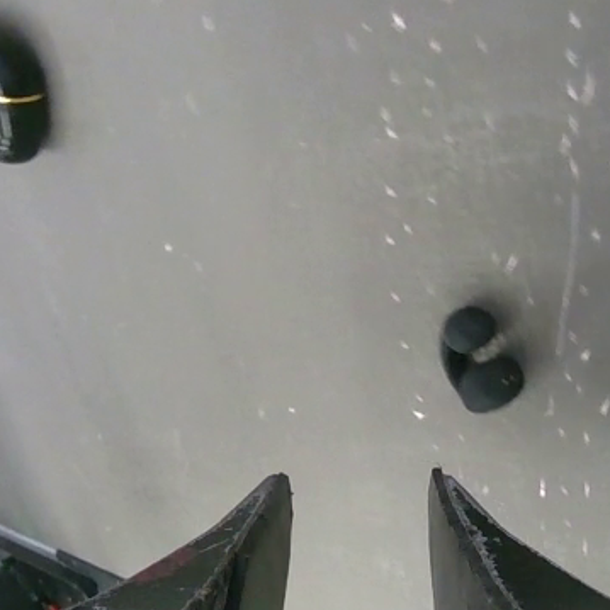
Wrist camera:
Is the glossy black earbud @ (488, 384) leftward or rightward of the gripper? right
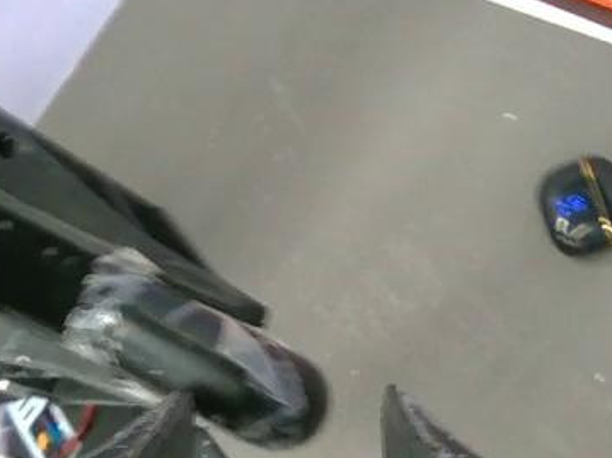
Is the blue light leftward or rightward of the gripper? right
